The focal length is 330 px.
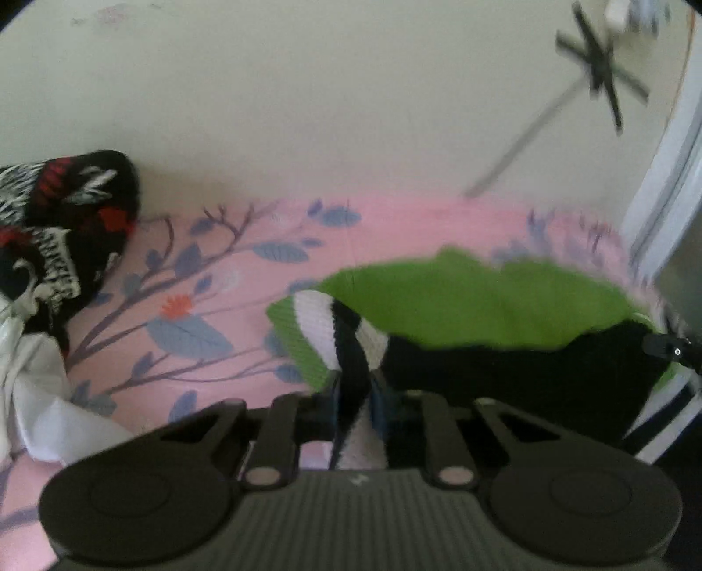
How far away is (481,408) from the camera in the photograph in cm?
8.8

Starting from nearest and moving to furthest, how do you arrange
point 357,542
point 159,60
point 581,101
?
1. point 357,542
2. point 159,60
3. point 581,101

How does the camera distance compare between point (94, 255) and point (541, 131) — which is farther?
point (541, 131)

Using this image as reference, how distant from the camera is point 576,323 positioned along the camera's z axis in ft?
0.802

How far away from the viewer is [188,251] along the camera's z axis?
0.842ft

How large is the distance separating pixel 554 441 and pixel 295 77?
0.286 m

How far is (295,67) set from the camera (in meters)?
0.213

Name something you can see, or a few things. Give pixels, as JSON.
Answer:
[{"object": "black stand", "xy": [601, 75]}, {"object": "white cloth", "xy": [40, 395]}]

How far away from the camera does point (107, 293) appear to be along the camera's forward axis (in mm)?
206

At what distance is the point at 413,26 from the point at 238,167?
0.203 metres

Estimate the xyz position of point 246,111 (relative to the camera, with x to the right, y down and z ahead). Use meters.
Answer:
(-0.094, -0.161, 0.230)

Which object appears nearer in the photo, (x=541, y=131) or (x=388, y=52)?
(x=388, y=52)

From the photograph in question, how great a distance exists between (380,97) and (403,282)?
169 millimetres

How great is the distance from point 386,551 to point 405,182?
0.326m

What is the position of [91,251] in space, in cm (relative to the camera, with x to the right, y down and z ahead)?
(-19.2, -3.7, 17.5)

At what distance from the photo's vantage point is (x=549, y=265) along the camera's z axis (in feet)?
0.979

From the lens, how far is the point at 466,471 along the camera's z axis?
60mm

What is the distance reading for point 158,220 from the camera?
27.2cm
